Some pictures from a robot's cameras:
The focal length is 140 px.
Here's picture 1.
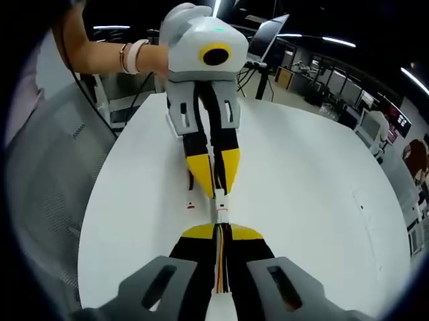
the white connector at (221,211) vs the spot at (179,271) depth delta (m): 0.090
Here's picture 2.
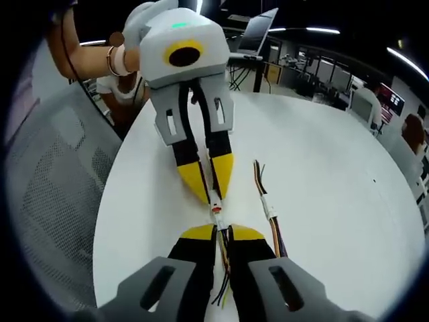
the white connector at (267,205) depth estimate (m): 0.161
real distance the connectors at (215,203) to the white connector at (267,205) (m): 0.066
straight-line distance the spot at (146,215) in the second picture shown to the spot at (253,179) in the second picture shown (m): 0.154
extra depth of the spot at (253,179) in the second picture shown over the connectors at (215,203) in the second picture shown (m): 0.056
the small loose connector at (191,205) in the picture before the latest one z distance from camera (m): 0.188
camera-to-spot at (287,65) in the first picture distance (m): 3.735
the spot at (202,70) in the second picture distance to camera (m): 0.103
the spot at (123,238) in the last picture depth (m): 0.119
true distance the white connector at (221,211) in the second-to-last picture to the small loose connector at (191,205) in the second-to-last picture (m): 0.067
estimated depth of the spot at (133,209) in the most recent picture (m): 0.149
